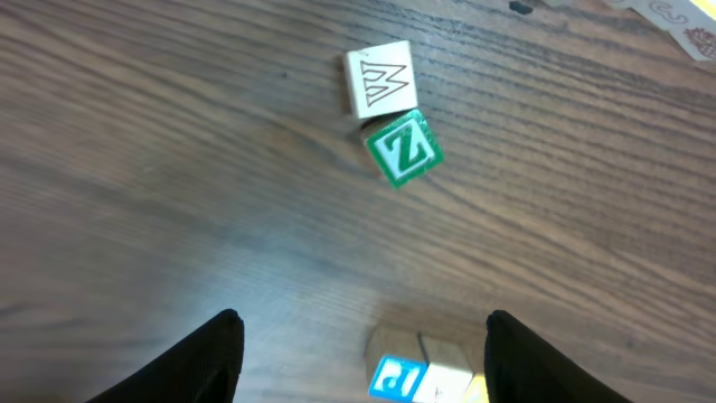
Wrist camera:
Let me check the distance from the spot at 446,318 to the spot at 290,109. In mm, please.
168 mm
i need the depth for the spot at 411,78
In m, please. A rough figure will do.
0.17 m
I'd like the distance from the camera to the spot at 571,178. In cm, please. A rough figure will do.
22 cm
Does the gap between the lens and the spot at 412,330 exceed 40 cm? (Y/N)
N
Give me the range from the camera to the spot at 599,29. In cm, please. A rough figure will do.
19 cm
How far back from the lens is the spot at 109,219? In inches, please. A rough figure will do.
8 in
